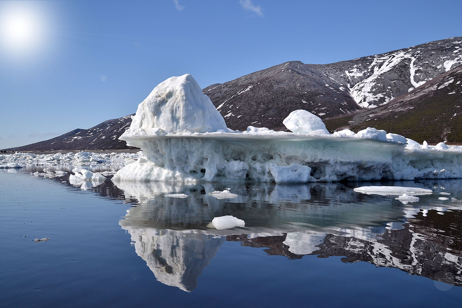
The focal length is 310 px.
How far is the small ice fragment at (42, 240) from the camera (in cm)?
535.5
